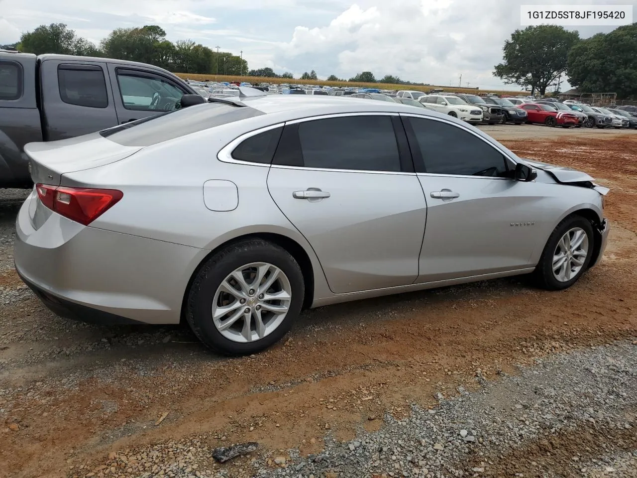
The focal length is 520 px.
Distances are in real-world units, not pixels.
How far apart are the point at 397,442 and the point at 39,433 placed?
177cm

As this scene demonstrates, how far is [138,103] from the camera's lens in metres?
6.60

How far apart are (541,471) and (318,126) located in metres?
2.38

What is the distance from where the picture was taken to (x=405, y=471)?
242cm

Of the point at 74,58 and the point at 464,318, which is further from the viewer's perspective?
the point at 74,58

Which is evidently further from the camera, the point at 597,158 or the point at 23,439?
the point at 597,158

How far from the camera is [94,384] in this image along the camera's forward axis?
297 centimetres

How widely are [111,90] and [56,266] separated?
4.24 m

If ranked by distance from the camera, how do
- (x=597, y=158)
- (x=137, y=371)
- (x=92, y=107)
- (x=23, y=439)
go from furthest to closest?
(x=597, y=158) > (x=92, y=107) > (x=137, y=371) > (x=23, y=439)

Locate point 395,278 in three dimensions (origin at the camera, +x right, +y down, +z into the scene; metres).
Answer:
(0.56, 0.29, 3.77)

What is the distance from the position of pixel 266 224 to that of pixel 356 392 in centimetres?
112

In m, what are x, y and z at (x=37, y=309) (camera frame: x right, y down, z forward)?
(-2.11, 0.53, 3.89)

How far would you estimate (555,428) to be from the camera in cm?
278

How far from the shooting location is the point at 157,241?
113 inches

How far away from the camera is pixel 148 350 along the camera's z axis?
11.1 feet

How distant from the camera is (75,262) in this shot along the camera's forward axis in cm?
279

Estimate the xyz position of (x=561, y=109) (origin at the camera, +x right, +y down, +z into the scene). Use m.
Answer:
(15.77, -8.40, 33.59)

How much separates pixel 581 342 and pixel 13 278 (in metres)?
4.62

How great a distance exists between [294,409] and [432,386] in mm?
861

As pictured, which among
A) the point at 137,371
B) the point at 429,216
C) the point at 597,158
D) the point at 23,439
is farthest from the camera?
the point at 597,158

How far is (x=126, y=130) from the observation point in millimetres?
3717

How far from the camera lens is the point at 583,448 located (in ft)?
8.63

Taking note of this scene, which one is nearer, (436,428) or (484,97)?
(436,428)
